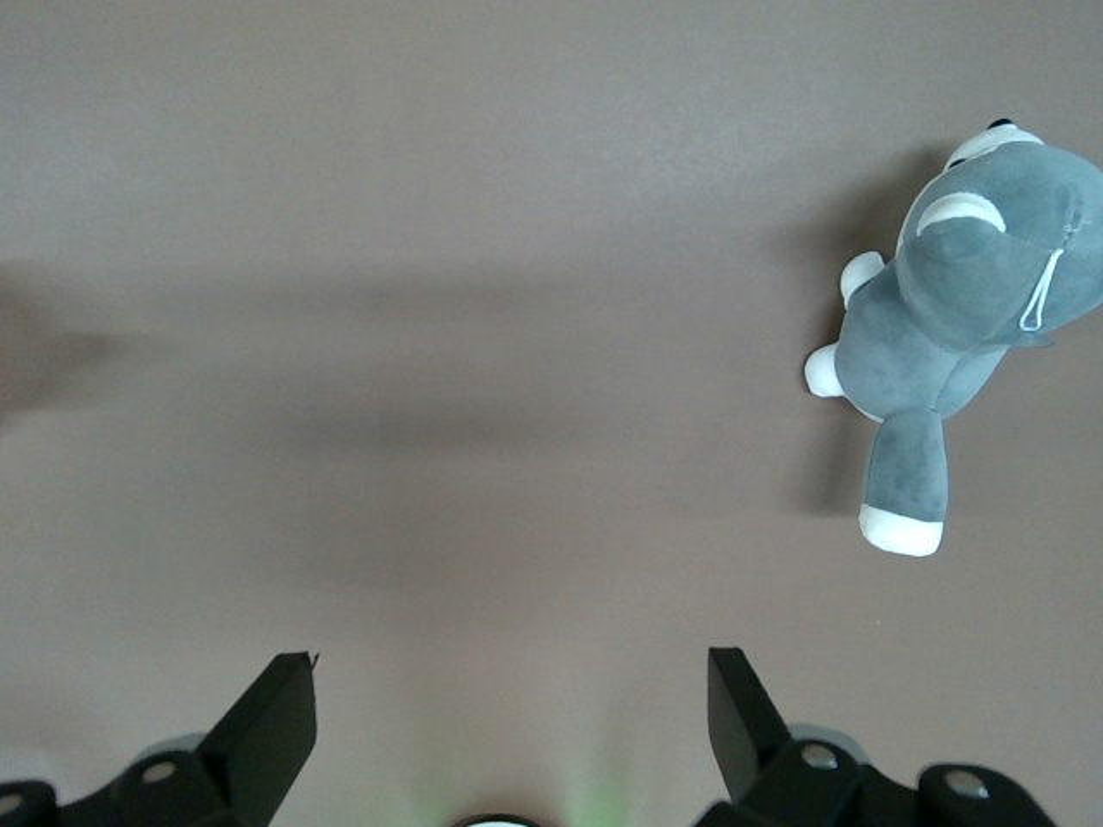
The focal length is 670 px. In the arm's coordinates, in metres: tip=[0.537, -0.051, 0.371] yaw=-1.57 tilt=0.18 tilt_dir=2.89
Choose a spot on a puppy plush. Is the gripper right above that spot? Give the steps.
Puppy plush: pixel (997, 262)
Where the gripper would land: (558, 355)
Error right in the picture ~ 0.240 m
Error up in the picture ~ 0.080 m
Picture right, in the arm's axes = (cos(yaw), sin(yaw)) = (cos(-1.57), sin(-1.57)) = (0.001, -1.000)
Picture up, in the arm's axes = (-sin(yaw), cos(yaw)) = (1.000, 0.001)
Move = error right * picture right + error up * picture up = 0.240 * (0.001, -1.000) + 0.080 * (1.000, 0.001) = (0.080, -0.240) m
Goal = tip + move = (0.537, -0.051) + (0.080, -0.240) = (0.617, -0.291) m
Distance to move = sqrt(0.080**2 + (-0.240)**2) = 0.253 m
Lined up (within 0.02 m)? 0.253 >= 0.02, so no
